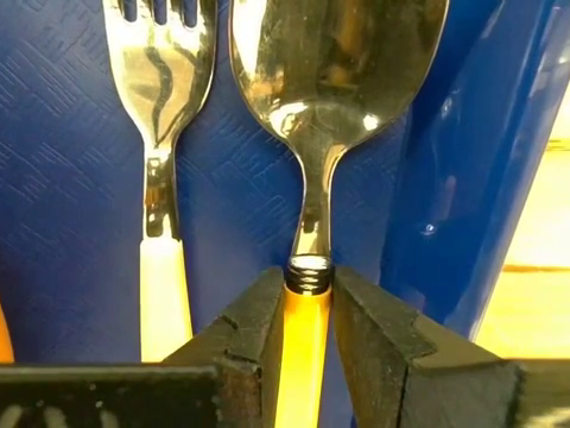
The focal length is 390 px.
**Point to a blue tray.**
(x=42, y=178)

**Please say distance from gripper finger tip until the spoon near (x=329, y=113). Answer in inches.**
1.9

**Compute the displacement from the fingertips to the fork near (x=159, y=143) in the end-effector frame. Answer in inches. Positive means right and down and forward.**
[-1.5, -1.6, -0.1]

